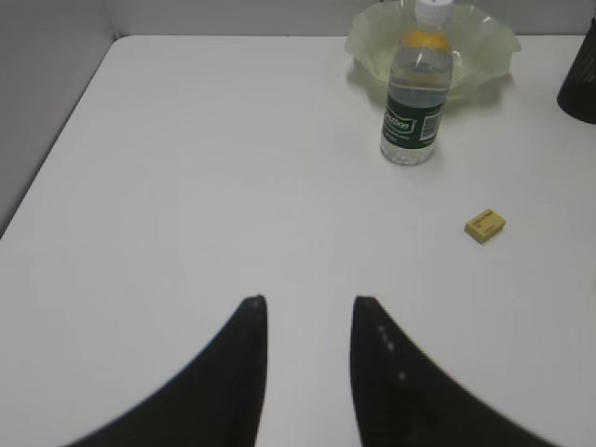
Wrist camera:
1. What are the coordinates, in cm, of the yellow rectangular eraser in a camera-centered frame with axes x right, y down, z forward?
(17.5, 1.7, 43.1)
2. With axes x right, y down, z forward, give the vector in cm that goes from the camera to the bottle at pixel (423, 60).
(11.5, -13.5, 42.4)
